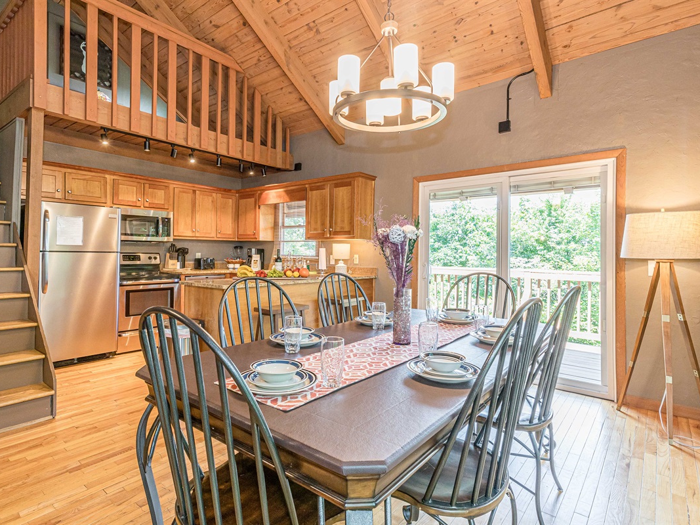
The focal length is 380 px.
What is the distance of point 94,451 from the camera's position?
2.18 metres

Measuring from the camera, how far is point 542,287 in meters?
3.76

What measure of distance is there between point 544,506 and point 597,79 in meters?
3.26

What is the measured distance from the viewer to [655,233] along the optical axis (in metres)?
2.66

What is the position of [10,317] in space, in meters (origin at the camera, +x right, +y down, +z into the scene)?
(-2.58, 0.41, 2.76)

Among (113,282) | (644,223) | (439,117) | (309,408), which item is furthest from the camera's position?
(113,282)

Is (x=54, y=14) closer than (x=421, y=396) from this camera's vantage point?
No

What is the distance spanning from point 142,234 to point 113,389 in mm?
2098

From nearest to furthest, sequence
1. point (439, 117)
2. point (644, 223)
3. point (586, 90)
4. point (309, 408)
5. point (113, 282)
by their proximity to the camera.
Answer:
point (309, 408)
point (439, 117)
point (644, 223)
point (586, 90)
point (113, 282)

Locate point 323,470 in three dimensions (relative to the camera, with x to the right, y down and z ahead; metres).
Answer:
(-0.06, 0.47, 0.86)

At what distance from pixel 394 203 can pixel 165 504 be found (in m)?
3.56

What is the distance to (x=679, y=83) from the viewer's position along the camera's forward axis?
2.96 metres

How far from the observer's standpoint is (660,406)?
2.83 meters

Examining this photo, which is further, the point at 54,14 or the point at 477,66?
the point at 54,14

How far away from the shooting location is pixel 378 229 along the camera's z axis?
5.82 feet

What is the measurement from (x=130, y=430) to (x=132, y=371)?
1350mm

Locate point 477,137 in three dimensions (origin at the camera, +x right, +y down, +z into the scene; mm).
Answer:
(1274, -1258, 3879)

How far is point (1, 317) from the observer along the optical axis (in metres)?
2.72

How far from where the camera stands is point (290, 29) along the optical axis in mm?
4057

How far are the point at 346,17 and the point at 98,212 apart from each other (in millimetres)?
3247

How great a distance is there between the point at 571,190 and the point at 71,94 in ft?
14.7

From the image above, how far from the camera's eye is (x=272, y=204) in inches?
219

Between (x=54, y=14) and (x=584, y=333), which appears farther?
(x=54, y=14)
